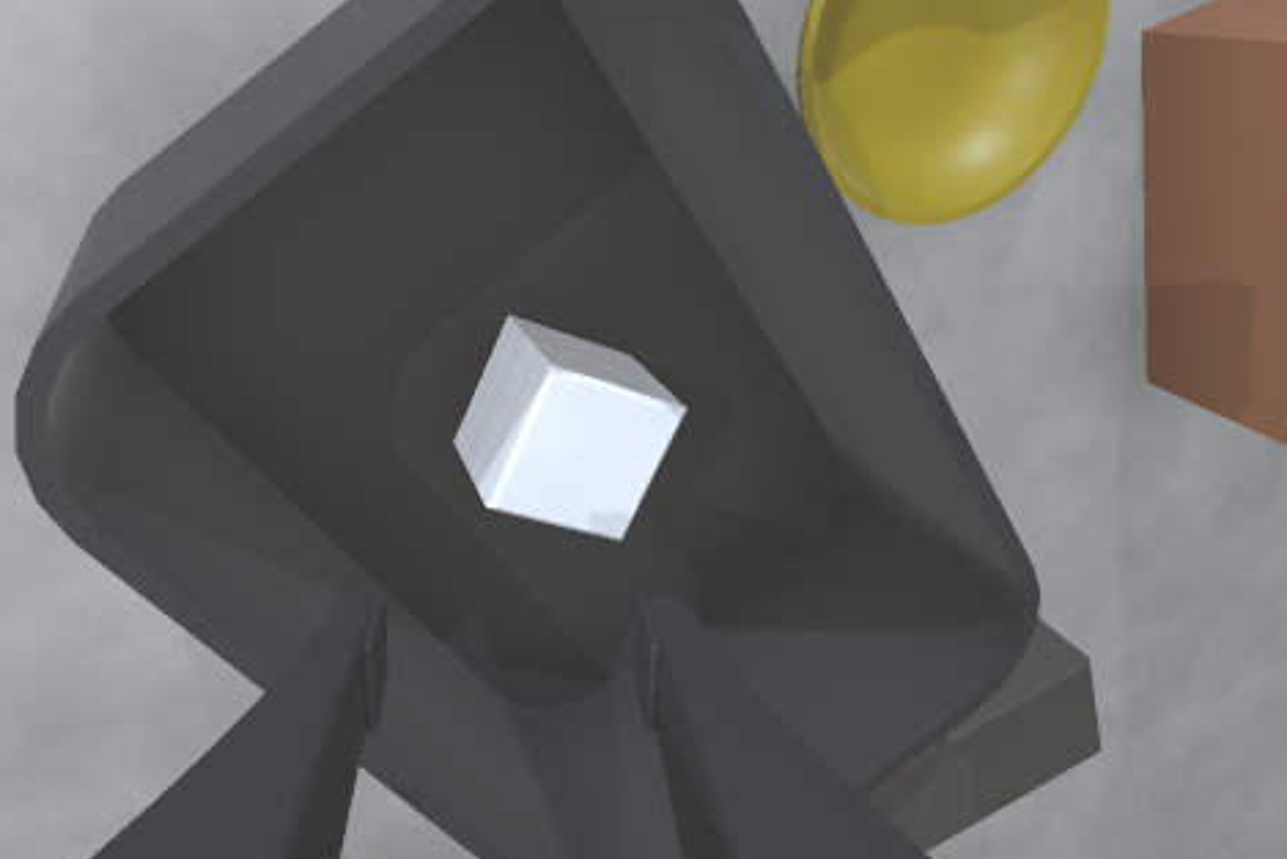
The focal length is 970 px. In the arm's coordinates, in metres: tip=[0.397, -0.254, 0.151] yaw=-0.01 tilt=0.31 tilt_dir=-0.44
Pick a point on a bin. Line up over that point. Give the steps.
Bin: pixel (380, 344)
Going straight down, the gripper lands at: (383, 349)
Gap right in the image ≈ -0.001 m
Gap up in the image ≈ 0.002 m
Image right, in the arm's axes = (cos(yaw), sin(yaw)) = (cos(-0.01), sin(-0.01)) = (1.000, -0.010)
Image up, in the arm's axes = (-sin(yaw), cos(yaw)) = (0.010, 1.000)
Move = gap right * image right + gap up * image up = -0.001 * (1.000, -0.010) + 0.002 * (0.010, 1.000) = (-0.001, 0.002) m
Target = tip + move = (0.397, -0.254) + (-0.001, 0.002) = (0.396, -0.252) m
Distance to move = sqrt((-0.001)^2 + 0.002^2) = 0.002 m
Lined up to begin with (within 0.02 m)? 0.002 < 0.02, so yes
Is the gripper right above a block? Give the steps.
Block: pixel (566, 429)
Going straight down, the gripper lands at: (383, 349)
Gap right in the image ≈ 0.037 m
Gap up in the image ≈ -0.010 m
Image right, in the arm's axes = (cos(yaw), sin(yaw)) = (cos(-0.01), sin(-0.01)) = (1.000, -0.010)
Image up, in the arm's axes = (-sin(yaw), cos(yaw)) = (0.010, 1.000)
Move = gap right * image right + gap up * image up = 0.037 * (1.000, -0.010) + (-0.010) * (0.010, 1.000) = (0.037, -0.010) m
Target = tip + move = (0.397, -0.254) + (0.037, -0.010) = (0.434, -0.264) m
Distance to move = sqrt(0.037^2 + (-0.010)^2) = 0.038 m
Lined up (within 0.02 m)? 0.038 >= 0.02, so no
